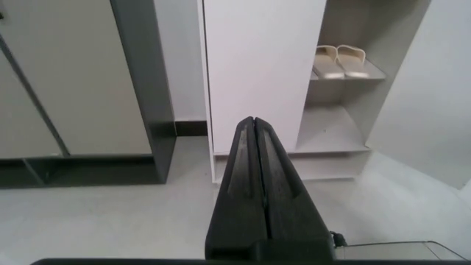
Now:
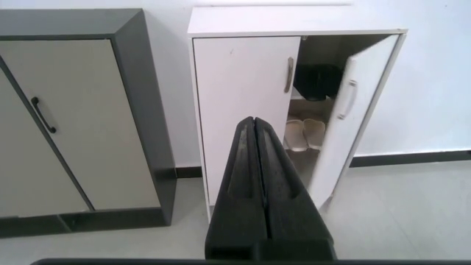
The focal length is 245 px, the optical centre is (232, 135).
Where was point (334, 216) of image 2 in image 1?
[372, 182]
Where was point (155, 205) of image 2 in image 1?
[146, 152]
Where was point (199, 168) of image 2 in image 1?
[204, 123]
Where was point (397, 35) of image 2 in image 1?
out of view
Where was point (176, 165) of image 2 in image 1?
[176, 118]
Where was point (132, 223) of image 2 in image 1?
[119, 179]
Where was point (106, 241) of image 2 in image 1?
[86, 199]
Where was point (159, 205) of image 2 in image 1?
[150, 151]
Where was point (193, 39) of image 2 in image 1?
out of view
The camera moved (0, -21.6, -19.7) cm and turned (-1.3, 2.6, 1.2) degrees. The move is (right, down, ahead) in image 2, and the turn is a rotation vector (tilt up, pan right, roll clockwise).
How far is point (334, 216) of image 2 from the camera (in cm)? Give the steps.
In image 1: (372, 182)
Lens distortion: small
Without the rotation = (372, 182) rotated by (1.3, -2.6, -1.2) degrees = (358, 172)
Disparity in y = 172 − 216 = -44 px
Pixels from centre = 172 − 135 = 37 px
Depth = (focal length × move down − pixels from centre × move ahead) / disparity = (245 × (-21.6) − 37 × (-19.7)) / (-44) = (-5292 − (-728.9)) / (-44) = -4563.1 / (-44) = 103.7 cm
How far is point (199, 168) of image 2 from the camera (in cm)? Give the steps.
In image 1: (204, 123)
Lens distortion: small
Without the rotation = (204, 123) rotated by (1.3, -2.6, -1.2) degrees = (192, 118)
Disparity in y = 118 − 168 = -50 px
Pixels from centre = 118 − 135 = -17 px
Depth = (focal length × move down − pixels from centre × move ahead) / disparity = (245 × (-21.6) − (-17) × (-19.7)) / (-50) = (-5292 − 334.9) / (-50) = -5626.9 / (-50) = 112.5 cm
